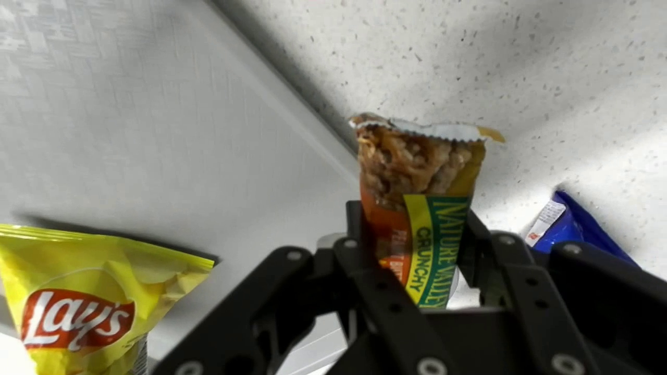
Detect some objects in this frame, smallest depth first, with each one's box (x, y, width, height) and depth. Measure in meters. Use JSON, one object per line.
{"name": "yellow chip bag", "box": [0, 224, 214, 151], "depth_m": 0.213}
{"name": "blue snack package", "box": [525, 191, 113, 75], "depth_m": 0.258}

